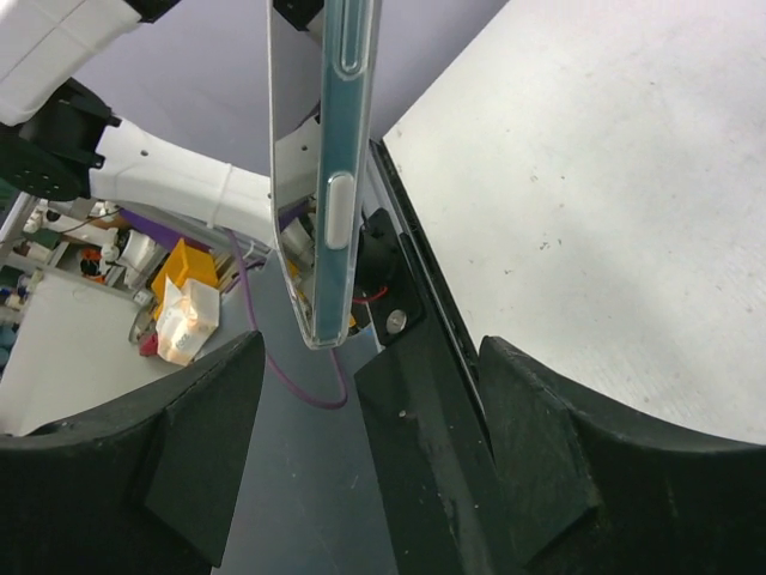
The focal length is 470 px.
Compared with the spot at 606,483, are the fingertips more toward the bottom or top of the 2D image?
Top.
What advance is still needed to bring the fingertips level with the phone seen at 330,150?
0.007 m.
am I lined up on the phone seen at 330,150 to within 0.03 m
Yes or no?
No.
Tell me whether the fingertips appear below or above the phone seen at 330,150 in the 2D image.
Below.
